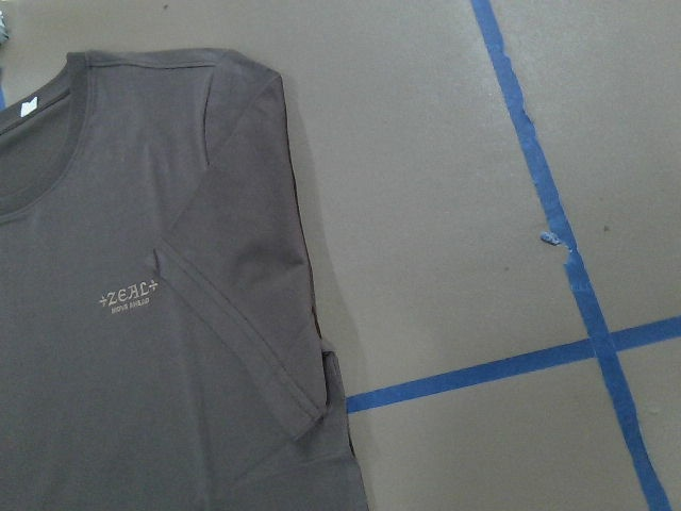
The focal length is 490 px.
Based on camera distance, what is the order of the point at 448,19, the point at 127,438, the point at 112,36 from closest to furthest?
the point at 448,19 → the point at 127,438 → the point at 112,36

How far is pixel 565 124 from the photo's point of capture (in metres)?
0.275

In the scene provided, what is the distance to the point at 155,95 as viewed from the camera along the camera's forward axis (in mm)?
376

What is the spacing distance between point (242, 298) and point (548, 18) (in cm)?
25.2

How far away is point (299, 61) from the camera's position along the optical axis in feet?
1.111

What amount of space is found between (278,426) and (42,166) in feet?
0.967

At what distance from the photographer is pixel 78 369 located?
36.9cm

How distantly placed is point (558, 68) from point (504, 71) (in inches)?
1.14

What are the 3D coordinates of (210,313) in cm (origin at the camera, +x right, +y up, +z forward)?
(-8.9, -4.0, 33.4)

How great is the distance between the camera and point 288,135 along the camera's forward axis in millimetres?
335

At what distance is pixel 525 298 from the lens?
271 millimetres

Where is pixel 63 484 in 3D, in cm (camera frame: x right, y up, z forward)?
(-20.5, -17.0, 36.1)

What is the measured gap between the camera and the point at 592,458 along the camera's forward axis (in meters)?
0.251

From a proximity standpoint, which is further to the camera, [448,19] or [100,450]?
[100,450]

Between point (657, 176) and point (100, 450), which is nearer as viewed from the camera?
point (657, 176)

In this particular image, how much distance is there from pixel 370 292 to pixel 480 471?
116 millimetres

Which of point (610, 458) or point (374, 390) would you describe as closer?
point (610, 458)

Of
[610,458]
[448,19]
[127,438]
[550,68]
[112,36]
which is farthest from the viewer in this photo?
[112,36]

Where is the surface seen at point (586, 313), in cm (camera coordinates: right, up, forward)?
(13.0, -3.2, 26.0)

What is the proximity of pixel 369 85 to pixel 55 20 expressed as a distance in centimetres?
30.0

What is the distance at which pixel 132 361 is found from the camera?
0.353 meters

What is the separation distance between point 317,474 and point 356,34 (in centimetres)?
28.1

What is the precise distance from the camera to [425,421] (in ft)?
0.923
